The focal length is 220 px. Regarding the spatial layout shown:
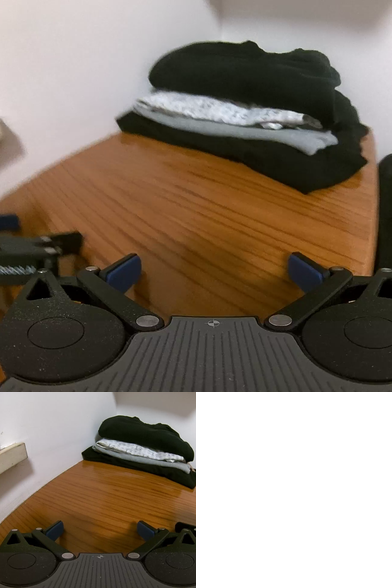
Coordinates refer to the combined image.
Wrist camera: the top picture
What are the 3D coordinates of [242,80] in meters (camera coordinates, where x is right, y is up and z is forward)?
(0.066, 0.172, 0.302)

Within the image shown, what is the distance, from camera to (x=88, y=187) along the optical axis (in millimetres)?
246

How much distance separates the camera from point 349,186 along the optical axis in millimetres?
225

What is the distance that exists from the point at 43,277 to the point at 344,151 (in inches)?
13.55

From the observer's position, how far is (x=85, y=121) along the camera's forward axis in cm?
35.3

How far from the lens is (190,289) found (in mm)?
139

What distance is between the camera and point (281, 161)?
0.25 m

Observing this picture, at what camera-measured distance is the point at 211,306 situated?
5.04 inches

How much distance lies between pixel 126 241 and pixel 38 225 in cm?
11.5

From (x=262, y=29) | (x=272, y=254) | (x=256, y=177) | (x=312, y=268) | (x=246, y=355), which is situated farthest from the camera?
(x=262, y=29)

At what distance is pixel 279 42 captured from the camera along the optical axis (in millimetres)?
433

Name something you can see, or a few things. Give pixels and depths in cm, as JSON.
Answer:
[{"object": "wooden table", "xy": [194, 211], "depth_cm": 20.3}]

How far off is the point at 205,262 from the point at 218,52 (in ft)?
1.24

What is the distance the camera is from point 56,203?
224mm

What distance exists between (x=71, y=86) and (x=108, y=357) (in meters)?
0.39

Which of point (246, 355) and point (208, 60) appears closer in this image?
point (246, 355)

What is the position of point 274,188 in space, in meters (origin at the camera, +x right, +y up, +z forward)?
(0.082, 0.009, 0.229)

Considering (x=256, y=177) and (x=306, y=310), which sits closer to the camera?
(x=306, y=310)
